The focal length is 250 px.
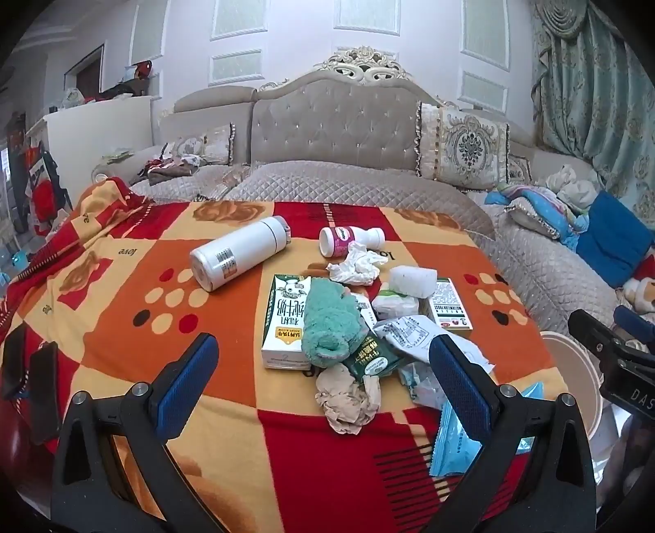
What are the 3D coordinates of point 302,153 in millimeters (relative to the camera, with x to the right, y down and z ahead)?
(-141, -734, 1498)

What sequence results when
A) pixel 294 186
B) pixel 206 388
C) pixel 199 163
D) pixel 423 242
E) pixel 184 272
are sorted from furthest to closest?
pixel 199 163, pixel 294 186, pixel 423 242, pixel 184 272, pixel 206 388

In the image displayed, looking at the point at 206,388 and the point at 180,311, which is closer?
the point at 206,388

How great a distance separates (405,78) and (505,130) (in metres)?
0.777

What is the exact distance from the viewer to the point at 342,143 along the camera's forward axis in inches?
56.66

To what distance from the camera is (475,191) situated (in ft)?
4.539

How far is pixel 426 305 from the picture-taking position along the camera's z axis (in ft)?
0.997

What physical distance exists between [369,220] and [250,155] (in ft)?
4.511

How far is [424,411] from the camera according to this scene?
0.668 ft

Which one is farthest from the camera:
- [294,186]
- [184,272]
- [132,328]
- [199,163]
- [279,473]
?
[199,163]

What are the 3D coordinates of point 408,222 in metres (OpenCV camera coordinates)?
(0.193, -0.103, 0.553)

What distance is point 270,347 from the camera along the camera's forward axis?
0.223 m

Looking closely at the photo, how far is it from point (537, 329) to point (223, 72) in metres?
2.243

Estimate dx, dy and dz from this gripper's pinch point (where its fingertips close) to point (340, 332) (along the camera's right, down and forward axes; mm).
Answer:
(14, 18, 72)

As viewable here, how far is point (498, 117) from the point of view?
1325 mm

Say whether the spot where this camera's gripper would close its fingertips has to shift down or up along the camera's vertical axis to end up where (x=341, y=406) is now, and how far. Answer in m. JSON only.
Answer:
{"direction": "down", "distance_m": 0.076}

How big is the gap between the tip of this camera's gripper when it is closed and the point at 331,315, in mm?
84

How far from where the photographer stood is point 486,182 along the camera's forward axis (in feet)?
4.302

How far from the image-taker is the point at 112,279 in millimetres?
335

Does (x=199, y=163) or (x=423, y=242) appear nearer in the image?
(x=423, y=242)

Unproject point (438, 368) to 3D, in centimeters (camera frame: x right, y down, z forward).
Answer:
(5.0, 4.4, 9.6)

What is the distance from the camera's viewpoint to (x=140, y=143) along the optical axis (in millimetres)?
1472

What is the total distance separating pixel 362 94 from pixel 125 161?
5.256ft

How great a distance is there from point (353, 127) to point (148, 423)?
1634 mm

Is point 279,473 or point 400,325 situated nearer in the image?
point 279,473

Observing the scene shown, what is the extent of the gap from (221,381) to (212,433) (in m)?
0.059

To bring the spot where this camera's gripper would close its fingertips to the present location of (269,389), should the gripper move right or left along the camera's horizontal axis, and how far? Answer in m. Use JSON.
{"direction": "left", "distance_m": 0.054}
